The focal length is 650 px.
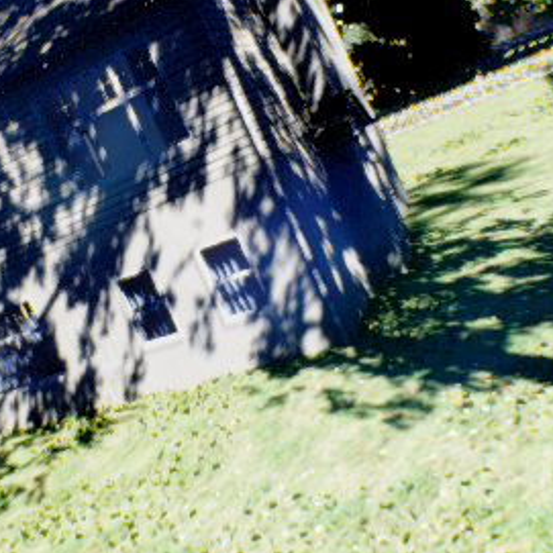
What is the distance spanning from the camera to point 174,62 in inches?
429

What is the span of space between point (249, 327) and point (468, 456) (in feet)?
18.0

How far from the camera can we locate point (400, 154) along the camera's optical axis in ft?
105

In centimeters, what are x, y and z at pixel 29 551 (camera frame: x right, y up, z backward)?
(-353, -385, -923)

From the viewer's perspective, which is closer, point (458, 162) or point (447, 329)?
point (447, 329)

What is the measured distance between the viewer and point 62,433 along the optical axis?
1344 centimetres

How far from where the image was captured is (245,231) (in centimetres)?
1166

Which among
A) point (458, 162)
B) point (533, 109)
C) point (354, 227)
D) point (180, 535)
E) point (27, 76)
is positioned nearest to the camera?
point (180, 535)

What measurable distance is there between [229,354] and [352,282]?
2.70 metres

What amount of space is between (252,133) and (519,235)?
6.02 m

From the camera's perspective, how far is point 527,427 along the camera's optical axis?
25.0 feet

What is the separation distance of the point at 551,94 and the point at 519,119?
12.3 feet

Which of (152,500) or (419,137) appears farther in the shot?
(419,137)

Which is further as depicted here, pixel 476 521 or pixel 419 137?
pixel 419 137

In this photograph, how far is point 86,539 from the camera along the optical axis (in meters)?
8.95

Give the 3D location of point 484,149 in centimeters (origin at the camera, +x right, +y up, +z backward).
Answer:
(702, 452, -2353)

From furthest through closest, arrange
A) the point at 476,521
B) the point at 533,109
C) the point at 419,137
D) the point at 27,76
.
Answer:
the point at 419,137, the point at 533,109, the point at 27,76, the point at 476,521

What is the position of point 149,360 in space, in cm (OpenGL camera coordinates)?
(-263, -164, -1322)

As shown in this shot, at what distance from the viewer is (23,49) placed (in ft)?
38.7

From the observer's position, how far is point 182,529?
828cm

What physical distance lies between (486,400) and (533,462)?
4.42ft

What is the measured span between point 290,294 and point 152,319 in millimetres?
3187

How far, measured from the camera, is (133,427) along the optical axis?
1216 centimetres
